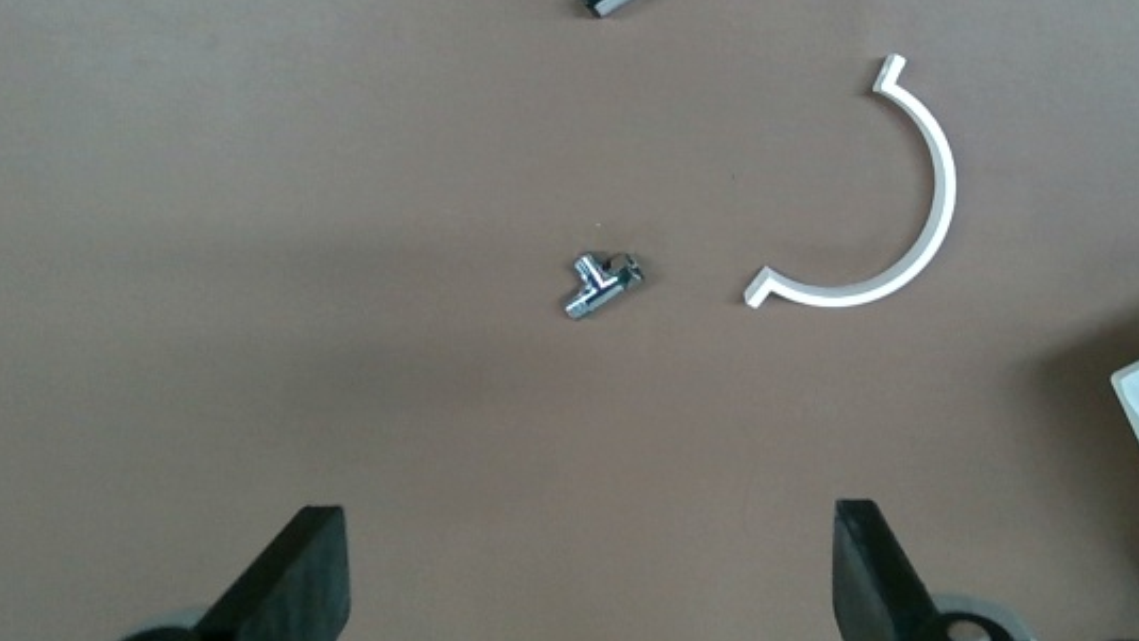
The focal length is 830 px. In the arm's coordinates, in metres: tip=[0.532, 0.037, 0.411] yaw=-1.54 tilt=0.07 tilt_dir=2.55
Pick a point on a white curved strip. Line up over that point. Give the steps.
White curved strip: pixel (765, 284)
Spot straight below the gripper: (657, 212)
Error right in the image ≈ 0.074 m
Error up in the image ≈ -0.047 m
Image right, in the arm's axes = (cos(yaw), sin(yaw)) = (cos(-1.54), sin(-1.54)) = (0.031, -1.000)
Image up, in the arm's axes = (-sin(yaw), cos(yaw)) = (1.000, 0.031)
Move = error right × image right + error up × image up = 0.074 × (0.031, -1.000) + (-0.047) × (1.000, 0.031) = (-0.045, -0.075) m
Target = tip + move = (0.532, 0.037) + (-0.045, -0.075) = (0.487, -0.038) m
Distance to move = √((-0.045)² + (-0.075)²) = 0.087 m
Lined up to begin with (within 0.02 m)? 0.087 ≥ 0.02, so no
